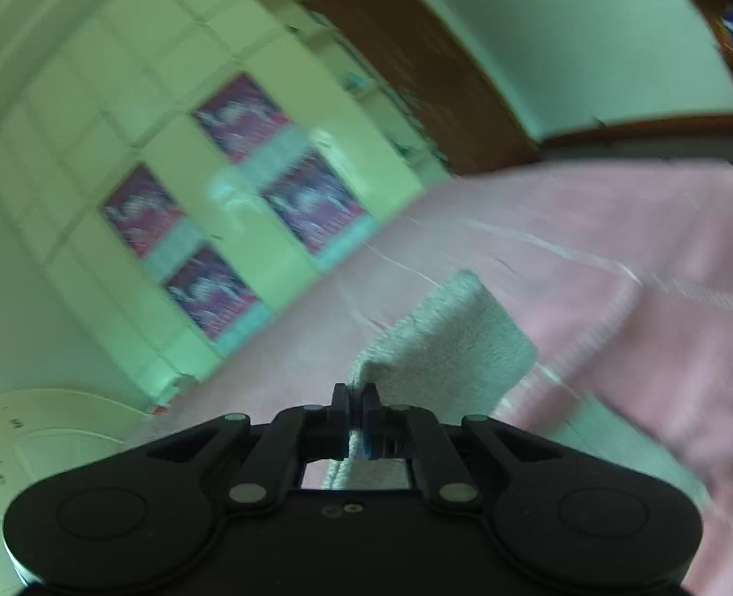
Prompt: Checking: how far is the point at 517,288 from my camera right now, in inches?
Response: about 14.9 in

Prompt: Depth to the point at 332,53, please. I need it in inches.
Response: about 81.2 in

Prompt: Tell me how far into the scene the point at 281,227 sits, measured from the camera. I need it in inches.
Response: about 73.4 in

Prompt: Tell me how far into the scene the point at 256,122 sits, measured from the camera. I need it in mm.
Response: about 1714 mm

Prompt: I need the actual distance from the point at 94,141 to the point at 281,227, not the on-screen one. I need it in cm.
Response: about 130.3 cm

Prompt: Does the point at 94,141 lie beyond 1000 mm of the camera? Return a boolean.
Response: true

